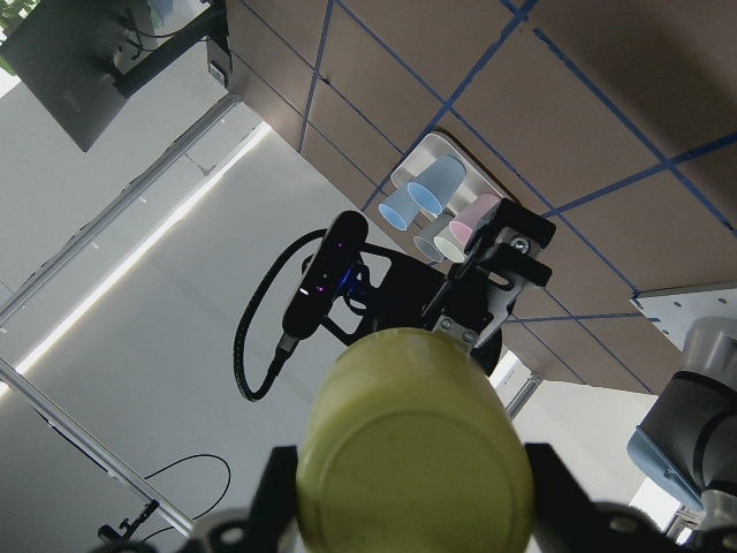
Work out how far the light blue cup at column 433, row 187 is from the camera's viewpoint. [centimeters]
90.3 centimeters
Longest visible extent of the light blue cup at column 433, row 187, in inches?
4.0 inches
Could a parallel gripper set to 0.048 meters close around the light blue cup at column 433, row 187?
no
